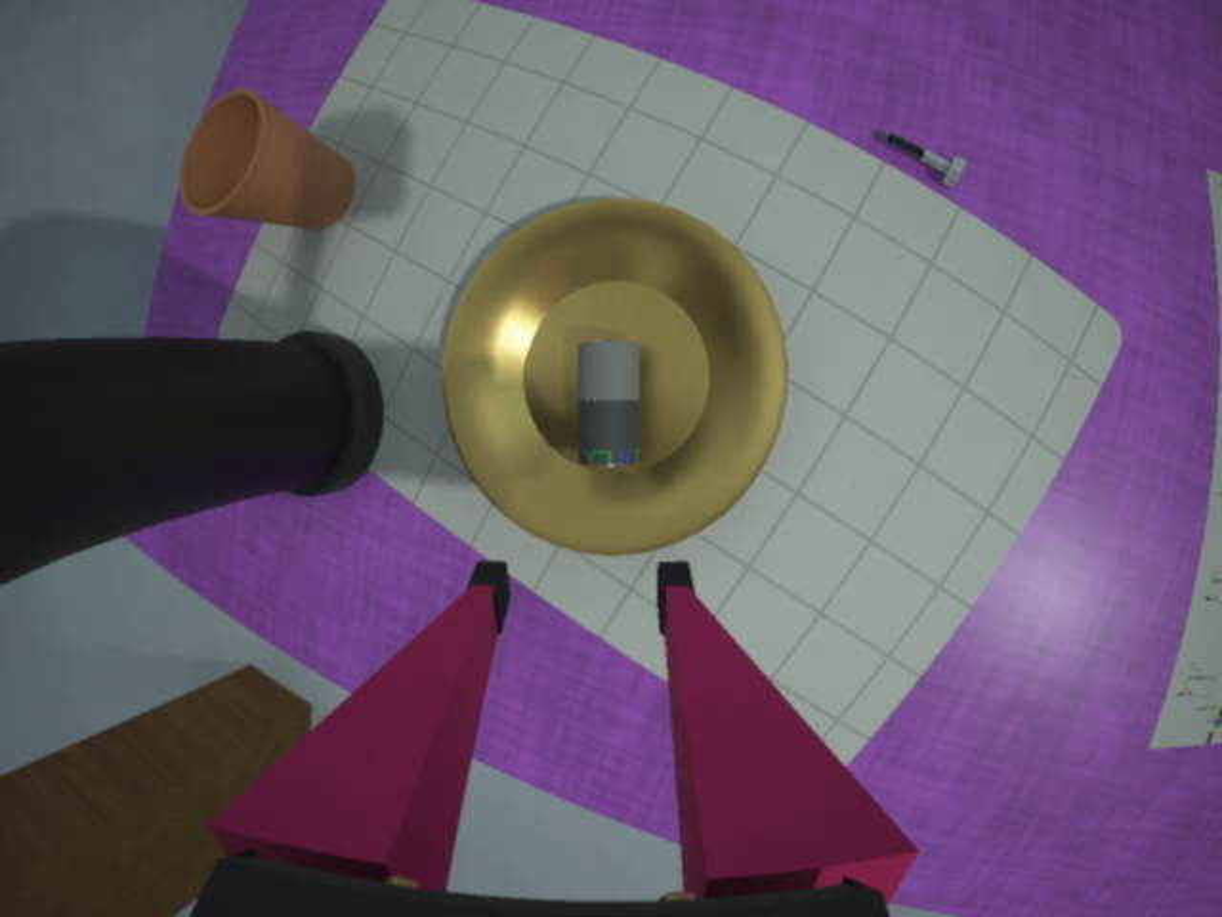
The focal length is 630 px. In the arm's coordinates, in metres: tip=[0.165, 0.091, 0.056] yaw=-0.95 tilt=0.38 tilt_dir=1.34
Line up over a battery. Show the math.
Battery: at (610, 404)
Going straight down, the gripper lands at: (655, 519)
Offset right in the image ≈ -0.016 m
Offset up in the image ≈ 0.048 m
Image right, in the arm's axes = (cos(yaw), sin(yaw)) = (cos(-0.95), sin(-0.95)) = (0.582, -0.813)
Image up, in the arm's axes = (-sin(yaw), cos(yaw)) = (0.813, 0.582)
Move = offset right × image right + offset up × image up = -0.016 × (0.582, -0.813) + 0.048 × (0.813, 0.582) = (0.030, 0.041) m
Goal = tip + move = (0.165, 0.091) + (0.030, 0.041) = (0.195, 0.132) m
Distance to move = √(0.030² + 0.041²) = 0.051 m
Lined up before the move (within 0.02 m)? 0.051 ≥ 0.02, so no
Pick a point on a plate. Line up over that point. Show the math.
Plate: at (684, 375)
Going straight down, the gripper lands at: (655, 519)
Offset right in the image ≈ 0.010 m
Offset up in the image ≈ 0.060 m
Image right, in the arm's axes = (cos(yaw), sin(yaw)) = (cos(-0.95), sin(-0.95)) = (0.582, -0.813)
Image up, in the arm's axes = (-sin(yaw), cos(yaw)) = (0.813, 0.582)
Move = offset right × image right + offset up × image up = 0.010 × (0.582, -0.813) + 0.060 × (0.813, 0.582) = (0.055, 0.027) m
Goal = tip + move = (0.165, 0.091) + (0.055, 0.027) = (0.220, 0.118) m
Distance to move = √(0.055² + 0.027²) = 0.061 m
Lined up before the move (within 0.02 m)? 0.061 ≥ 0.02, so no
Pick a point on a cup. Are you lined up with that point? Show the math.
Cup: at (277, 170)
Going straight down, the gripper lands at: (655, 519)
Offset right in the image ≈ -0.168 m
Offset up in the image ≈ 0.162 m
Image right, in the arm's axes = (cos(yaw), sin(yaw)) = (cos(-0.95), sin(-0.95)) = (0.582, -0.813)
Image up, in the arm's axes = (-sin(yaw), cos(yaw)) = (0.813, 0.582)
Move = offset right × image right + offset up × image up = -0.168 × (0.582, -0.813) + 0.162 × (0.813, 0.582) = (0.034, 0.231) m
Goal = tip + move = (0.165, 0.091) + (0.034, 0.231) = (0.199, 0.322) m
Distance to move = √(0.034² + 0.231²) = 0.233 m
Lined up (within 0.02 m)? 0.233 ≥ 0.02, so no
